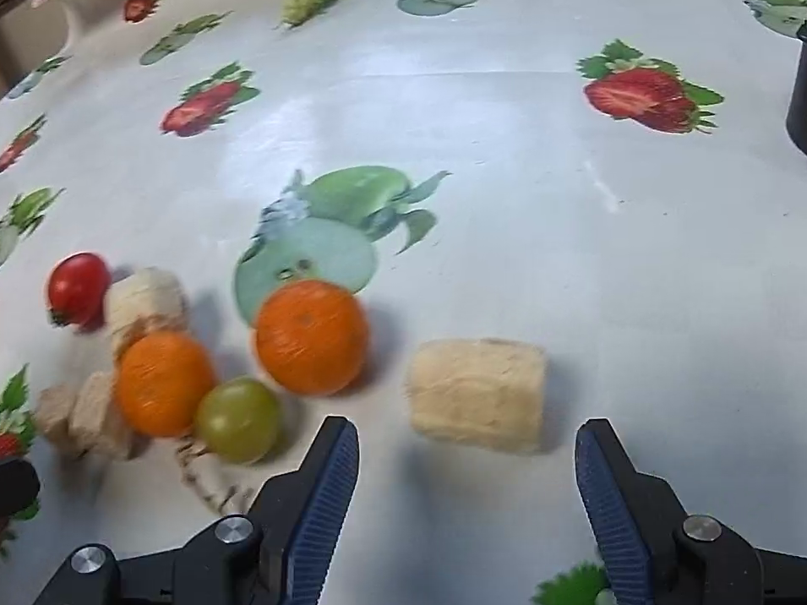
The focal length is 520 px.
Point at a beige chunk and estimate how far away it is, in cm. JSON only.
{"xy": [471, 390], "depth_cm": 13.0}
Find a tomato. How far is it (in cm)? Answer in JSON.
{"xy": [77, 287], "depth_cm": 17.6}
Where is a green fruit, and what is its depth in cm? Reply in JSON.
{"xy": [241, 413], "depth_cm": 13.7}
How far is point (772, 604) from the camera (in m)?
0.061
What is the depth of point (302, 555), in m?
0.076
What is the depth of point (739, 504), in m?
0.123
